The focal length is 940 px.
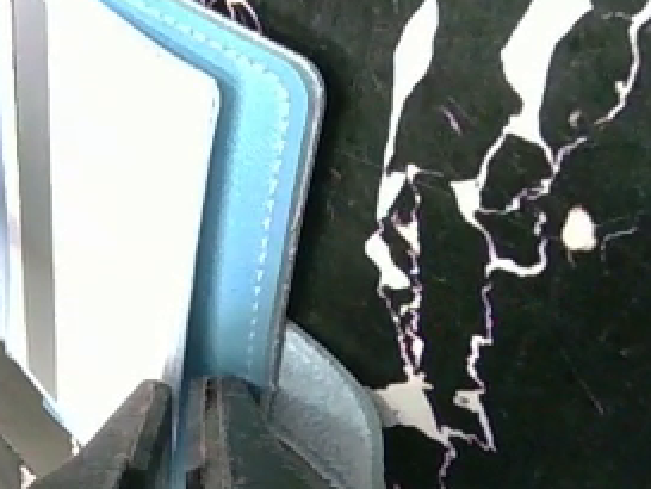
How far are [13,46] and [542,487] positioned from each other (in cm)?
10.8

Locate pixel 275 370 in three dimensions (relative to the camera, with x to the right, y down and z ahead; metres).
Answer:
(-0.008, 0.019, 0.138)

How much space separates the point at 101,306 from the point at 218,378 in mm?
33

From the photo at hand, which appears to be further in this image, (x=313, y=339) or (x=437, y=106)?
(x=313, y=339)

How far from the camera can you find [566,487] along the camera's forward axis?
0.367 ft

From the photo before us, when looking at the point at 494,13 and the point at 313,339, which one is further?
the point at 313,339

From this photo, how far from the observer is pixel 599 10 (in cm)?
9.1

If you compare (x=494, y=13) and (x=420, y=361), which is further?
(x=420, y=361)

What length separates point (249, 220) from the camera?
0.422ft

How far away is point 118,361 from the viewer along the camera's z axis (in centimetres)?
16.3

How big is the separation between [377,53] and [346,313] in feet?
0.120

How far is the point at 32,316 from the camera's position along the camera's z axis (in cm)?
18.7

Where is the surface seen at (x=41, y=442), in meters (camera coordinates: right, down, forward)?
(-0.071, 0.049, 0.226)

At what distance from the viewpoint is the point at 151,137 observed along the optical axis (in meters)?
0.135

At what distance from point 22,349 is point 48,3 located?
84 millimetres

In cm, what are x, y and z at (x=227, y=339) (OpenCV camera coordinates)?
(-1.5, 1.4, 13.9)

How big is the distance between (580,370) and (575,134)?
0.026 metres

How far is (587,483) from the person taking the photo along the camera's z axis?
4.31 inches

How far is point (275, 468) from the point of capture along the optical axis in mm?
100

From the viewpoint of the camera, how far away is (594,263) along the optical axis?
0.100m

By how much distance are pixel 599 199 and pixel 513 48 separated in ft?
0.058
